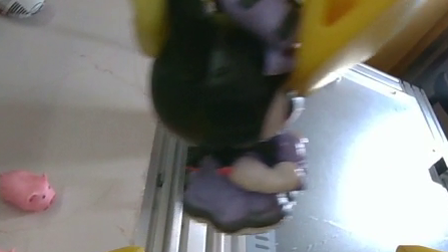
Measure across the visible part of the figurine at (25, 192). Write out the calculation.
Real size ≈ 3.3 cm
Endpoints: (23, 209), (29, 172)
Apparent size = sqrt((29 - 23)^2 + (209 - 172)^2) = 37 px
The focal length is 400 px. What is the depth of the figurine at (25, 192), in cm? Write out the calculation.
Distance from the camera = focal length * real size / apparent size = 400 * 3.3 / 37 = 35.7 cm
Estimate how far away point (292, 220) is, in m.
0.514
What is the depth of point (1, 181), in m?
0.351
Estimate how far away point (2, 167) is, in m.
0.376
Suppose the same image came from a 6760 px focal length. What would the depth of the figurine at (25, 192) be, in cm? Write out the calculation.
Distance from the camera = focal length * real size / apparent size = 6760 * 3.3 / 37 = 602.9 cm
